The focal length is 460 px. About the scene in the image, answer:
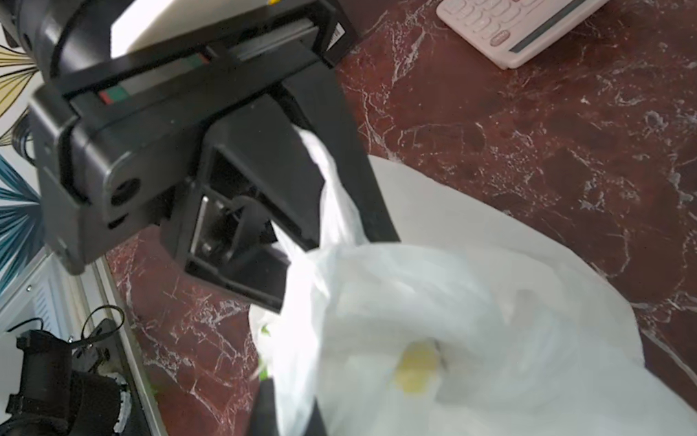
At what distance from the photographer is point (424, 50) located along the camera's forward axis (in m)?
0.50

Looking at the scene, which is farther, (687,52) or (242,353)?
(242,353)

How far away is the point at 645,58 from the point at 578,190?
0.12m

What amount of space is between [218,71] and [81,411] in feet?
1.44

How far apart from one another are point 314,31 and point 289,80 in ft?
0.12

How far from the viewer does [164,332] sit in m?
0.52

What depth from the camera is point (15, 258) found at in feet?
2.20

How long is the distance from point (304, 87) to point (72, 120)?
59mm

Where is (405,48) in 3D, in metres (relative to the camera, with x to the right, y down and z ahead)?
(0.061, -0.177, 0.508)

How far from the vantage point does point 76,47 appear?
4.90 inches

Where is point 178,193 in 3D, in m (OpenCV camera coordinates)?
(-0.048, -0.006, 0.125)

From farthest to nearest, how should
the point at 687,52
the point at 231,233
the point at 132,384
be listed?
the point at 132,384 > the point at 687,52 > the point at 231,233

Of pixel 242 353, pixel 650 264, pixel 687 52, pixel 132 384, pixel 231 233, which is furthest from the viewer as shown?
pixel 132 384

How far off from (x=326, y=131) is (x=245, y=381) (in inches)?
15.00

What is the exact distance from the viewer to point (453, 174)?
436mm

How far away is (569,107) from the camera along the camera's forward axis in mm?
410

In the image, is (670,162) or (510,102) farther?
(510,102)

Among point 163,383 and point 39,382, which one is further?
point 163,383

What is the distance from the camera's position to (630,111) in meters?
0.39

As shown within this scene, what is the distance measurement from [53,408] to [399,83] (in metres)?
0.43

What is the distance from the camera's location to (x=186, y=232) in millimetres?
131

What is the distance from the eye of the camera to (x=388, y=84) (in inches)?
19.78

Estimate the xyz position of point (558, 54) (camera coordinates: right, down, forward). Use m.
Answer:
(0.184, -0.138, 0.429)
